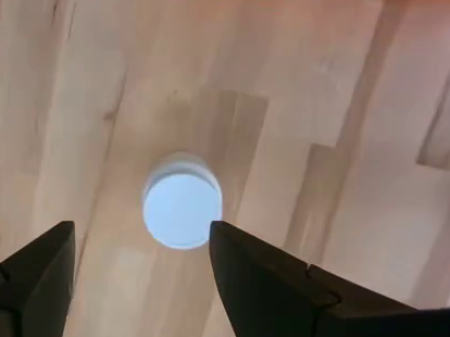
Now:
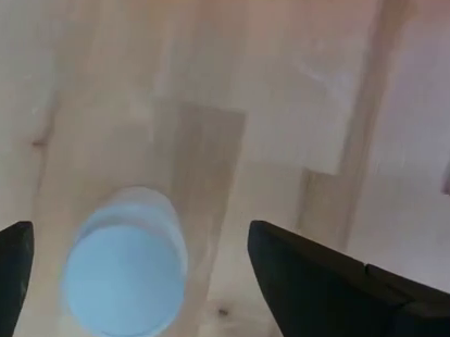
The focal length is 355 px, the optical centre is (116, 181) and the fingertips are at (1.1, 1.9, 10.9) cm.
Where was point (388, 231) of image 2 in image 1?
[372, 190]
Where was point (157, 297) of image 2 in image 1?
[206, 219]
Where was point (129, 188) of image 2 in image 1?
[177, 152]
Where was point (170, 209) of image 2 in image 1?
[208, 169]
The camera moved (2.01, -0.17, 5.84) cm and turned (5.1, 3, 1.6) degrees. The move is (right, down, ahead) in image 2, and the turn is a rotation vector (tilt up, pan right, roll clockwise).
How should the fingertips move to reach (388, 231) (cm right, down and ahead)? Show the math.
Match in image 1: (372, 190)
Lens distortion: small
Corrected for the turn = (372, 190) rotated by (-5.1, -3, -1.6) degrees = (347, 214)
Shift in x = 347 − 388 = -41 px
Pixels from centre = 347 − 116 = 231 px
Depth = (focal length × move right − pixels from centre × move ahead) / shift = (355 × 2.01 − 231 × 5.84) / (-41) = (713.55 − 1349.04) / (-41) = -635.49 / (-41) = 15.5 cm
Right of the camera ≈ 12.1 cm
Down from the camera ≈ 2.2 cm
Offset = (right, down, depth) − fingertips = (12.1, 2.2, 15.5) − (1.1, 1.9, 10.9) = (11.0, 0.3, 4.6) cm
Would closing now pinch that exact spot? no
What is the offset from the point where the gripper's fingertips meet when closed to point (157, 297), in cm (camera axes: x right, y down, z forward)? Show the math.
Match in image 1: (206, 219)
Lens distortion: small
Corrected for the turn = (206, 219) rotated by (-5.1, -3, -1.6) degrees = (189, 248)
Shift in y = 248 − 297 = -49 px
Pixels from centre = 248 − 181 = 67 px
Depth = (focal length × move down − pixels from centre × move ahead) / shift = (355 × (-0.17) − 67 × 5.84) / (-49) = (-60.35 − 391.28) / (-49) = -451.63 / (-49) = 9.2 cm
Right of the camera = (x − centre x) × depth / focal length = (157 − 116) × 9.2 / 355 = 1.1 cm
Down from the camera = (y − centre y) × depth / focal length = (297 − 181) × 9.2 / 355 = 3.0 cm
Offset = (right, down, depth) − fingertips = (1.1, 3.0, 9.2) − (1.1, 1.9, 10.9) = (0.0, 1.1, -1.7) cm
Would closing now pinch that exact spot? yes
